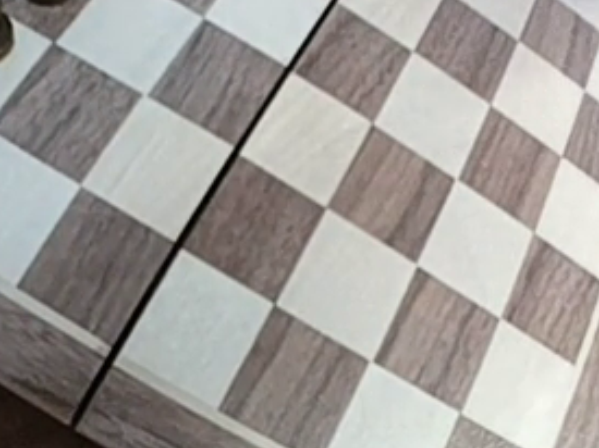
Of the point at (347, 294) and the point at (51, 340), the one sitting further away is the point at (347, 294).
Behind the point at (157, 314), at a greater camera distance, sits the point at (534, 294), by 34 millimetres.
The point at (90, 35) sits 192 millimetres from the camera.
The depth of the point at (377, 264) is 197 millimetres.
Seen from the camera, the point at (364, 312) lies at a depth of 192 millimetres.
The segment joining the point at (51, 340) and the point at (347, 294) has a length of 77 millimetres.
